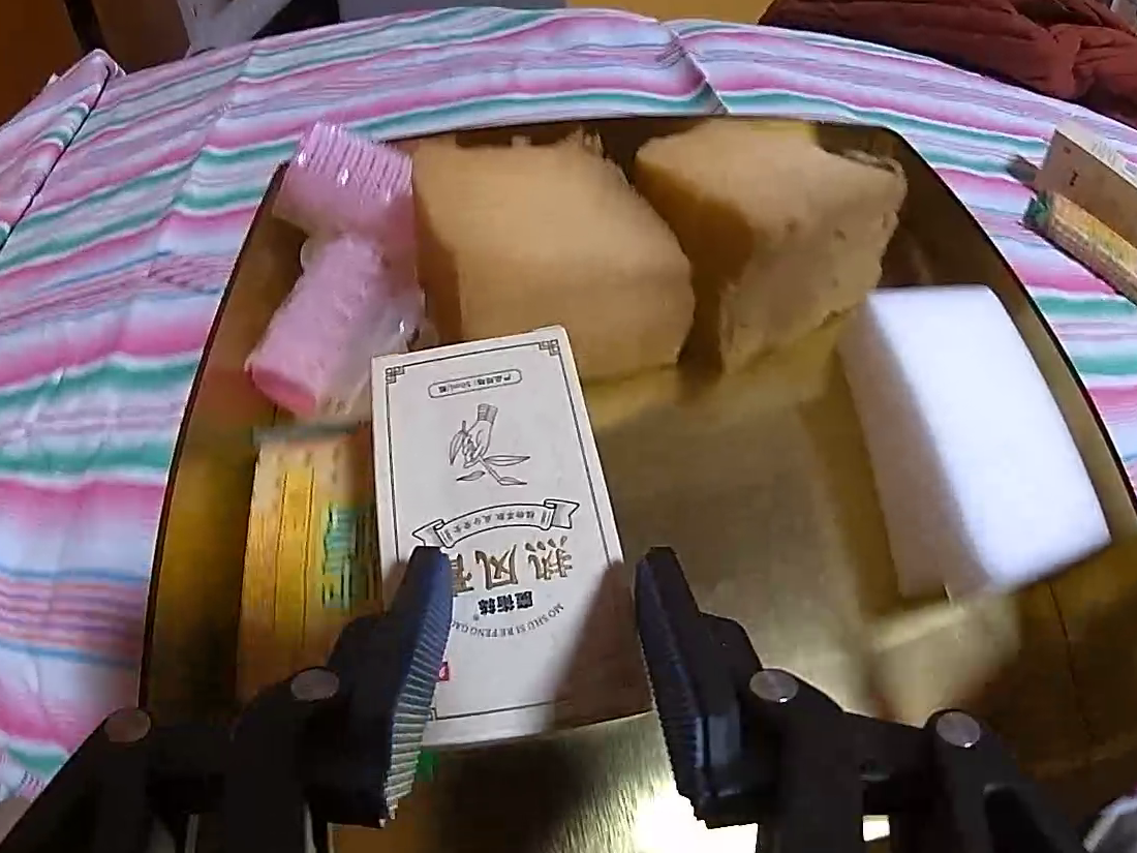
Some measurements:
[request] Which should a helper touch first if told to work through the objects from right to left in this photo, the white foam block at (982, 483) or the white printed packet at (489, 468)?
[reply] the white foam block
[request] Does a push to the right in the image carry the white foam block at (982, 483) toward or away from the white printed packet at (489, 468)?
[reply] away from
